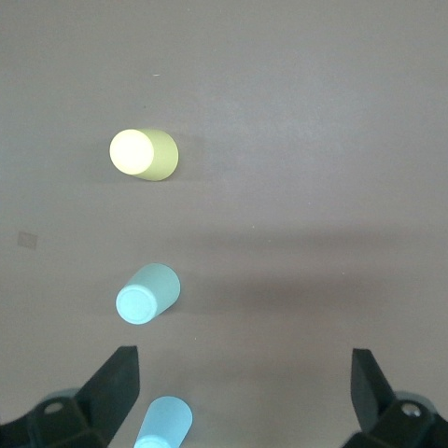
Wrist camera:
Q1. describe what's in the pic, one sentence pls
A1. A pale yellow cup-like object and two light blue ones sit in a rough column on a plain grey surface, with black gripper fingers at the bottom corners.

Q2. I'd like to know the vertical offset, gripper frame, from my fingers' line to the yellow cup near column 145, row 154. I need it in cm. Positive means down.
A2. -11.5

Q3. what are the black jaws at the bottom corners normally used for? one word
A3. Gripping

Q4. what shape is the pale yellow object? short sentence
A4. It is roughly cylindrical with a round end.

